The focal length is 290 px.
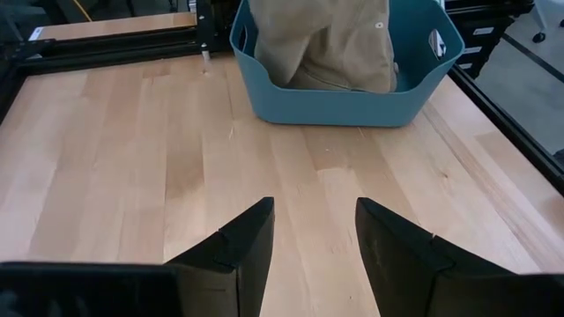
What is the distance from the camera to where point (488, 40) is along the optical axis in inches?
25.02

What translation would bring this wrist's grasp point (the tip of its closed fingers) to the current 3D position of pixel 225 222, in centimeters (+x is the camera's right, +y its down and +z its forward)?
(-7.8, 5.0, 21.5)

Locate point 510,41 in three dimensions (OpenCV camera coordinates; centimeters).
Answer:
(169.8, -90.0, 212.0)

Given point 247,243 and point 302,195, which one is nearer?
point 247,243

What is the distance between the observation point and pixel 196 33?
0.545 meters

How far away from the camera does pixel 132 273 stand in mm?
34

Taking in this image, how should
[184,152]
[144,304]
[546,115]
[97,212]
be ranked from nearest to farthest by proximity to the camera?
[144,304]
[97,212]
[184,152]
[546,115]

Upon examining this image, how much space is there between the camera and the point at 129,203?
0.340 meters

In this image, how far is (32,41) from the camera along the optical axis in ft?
1.723

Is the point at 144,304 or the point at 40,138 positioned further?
the point at 40,138

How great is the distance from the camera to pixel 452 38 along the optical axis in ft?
1.171

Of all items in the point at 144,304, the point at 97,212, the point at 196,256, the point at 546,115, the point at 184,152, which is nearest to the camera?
the point at 144,304

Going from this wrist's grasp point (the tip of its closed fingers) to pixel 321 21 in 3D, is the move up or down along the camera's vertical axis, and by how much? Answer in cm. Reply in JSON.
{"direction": "up", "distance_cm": 17.8}

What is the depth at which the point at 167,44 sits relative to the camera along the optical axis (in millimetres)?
536

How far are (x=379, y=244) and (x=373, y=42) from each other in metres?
0.290

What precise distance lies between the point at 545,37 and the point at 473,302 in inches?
118.95

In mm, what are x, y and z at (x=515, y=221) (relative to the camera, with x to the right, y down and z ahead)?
(265, 69, 324)

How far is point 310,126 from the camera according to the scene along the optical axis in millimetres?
418

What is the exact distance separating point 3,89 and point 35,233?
11.37 inches

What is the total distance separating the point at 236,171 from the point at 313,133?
123 mm

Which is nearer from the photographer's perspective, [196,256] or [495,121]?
[196,256]

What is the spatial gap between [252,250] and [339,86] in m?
0.320

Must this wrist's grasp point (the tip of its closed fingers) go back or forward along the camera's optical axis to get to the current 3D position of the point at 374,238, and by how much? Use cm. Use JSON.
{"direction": "back", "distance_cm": 2.5}

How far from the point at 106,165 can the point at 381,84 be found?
367 mm

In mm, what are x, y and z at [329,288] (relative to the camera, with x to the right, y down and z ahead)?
(44, 125, 280)

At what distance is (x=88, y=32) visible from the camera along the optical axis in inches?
22.45

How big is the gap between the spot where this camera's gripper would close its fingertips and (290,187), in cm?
24.4
